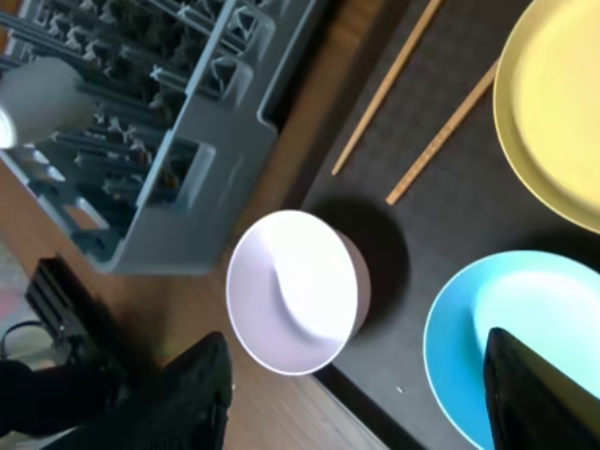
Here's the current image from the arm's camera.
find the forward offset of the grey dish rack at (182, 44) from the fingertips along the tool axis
Roughly 15.8 inches.
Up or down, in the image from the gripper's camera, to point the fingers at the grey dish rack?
Looks like up.
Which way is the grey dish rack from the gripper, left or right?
It's left for the grey dish rack.
